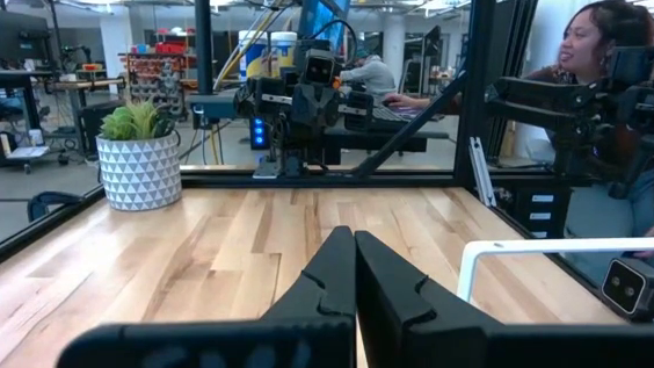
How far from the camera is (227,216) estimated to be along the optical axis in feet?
1.891

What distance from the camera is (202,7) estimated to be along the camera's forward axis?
0.988 metres

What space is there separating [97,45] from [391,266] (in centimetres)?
525.0

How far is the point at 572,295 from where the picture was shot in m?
0.391

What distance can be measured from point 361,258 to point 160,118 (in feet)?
2.199

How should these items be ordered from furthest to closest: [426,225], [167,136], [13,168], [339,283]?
[13,168], [167,136], [426,225], [339,283]

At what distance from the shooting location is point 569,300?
15.16 inches

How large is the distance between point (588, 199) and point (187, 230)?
2.780 ft

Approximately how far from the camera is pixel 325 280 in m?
0.073

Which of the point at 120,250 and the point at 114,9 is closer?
the point at 120,250

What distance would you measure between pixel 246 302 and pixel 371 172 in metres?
0.426

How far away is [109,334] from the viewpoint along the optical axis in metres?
0.035

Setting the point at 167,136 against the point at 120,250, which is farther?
the point at 167,136

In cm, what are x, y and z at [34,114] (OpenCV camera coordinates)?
(-309.1, -73.3, 388.2)

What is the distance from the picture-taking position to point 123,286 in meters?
0.418

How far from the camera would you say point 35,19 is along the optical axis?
3834 millimetres

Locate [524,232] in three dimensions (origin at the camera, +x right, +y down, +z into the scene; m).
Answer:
(0.286, 0.071, 0.545)

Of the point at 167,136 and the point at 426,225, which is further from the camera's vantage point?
the point at 167,136

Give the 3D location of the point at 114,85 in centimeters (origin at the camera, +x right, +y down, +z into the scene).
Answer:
(-245.1, -113.4, 425.5)

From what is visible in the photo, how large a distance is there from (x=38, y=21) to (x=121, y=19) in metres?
0.789

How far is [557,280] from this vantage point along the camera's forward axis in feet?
1.356

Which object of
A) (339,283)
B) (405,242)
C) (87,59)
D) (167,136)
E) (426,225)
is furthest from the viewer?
(87,59)

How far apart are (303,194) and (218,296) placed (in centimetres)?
28.3
